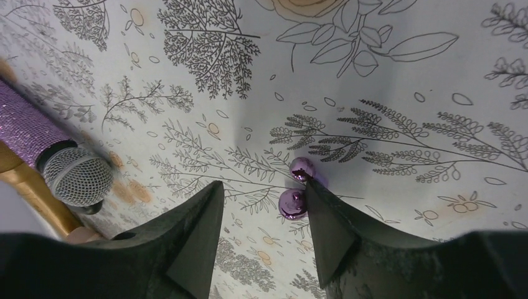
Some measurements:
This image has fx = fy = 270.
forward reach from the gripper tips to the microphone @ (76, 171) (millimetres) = 54
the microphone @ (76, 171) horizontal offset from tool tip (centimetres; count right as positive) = -16
